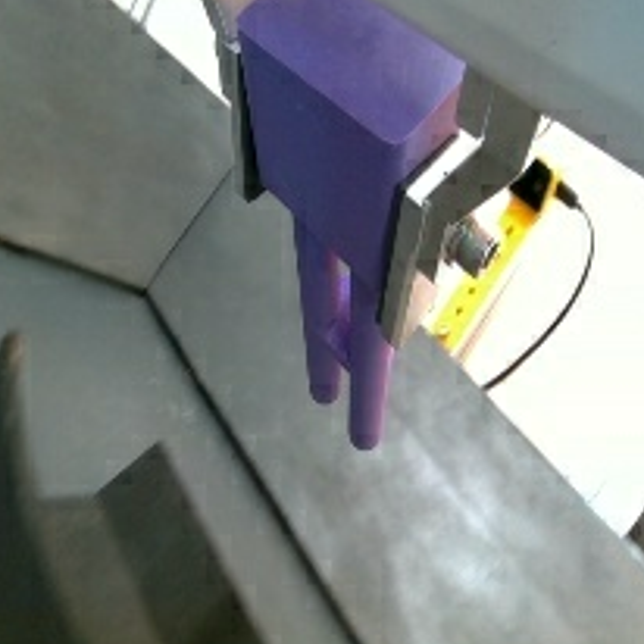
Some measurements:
(1) The spot at pixel (73,204) vs the spot at pixel (182,198): is the first one nearer the camera?
Solution: Yes.
(2) does the camera sit more than 50 cm from the spot at pixel (73,476)
Solution: No.
(3) Tell me the distance between the spot at pixel (142,292) and the spot at pixel (73,204). Give it in centimeters.
Solution: 9.3 cm.
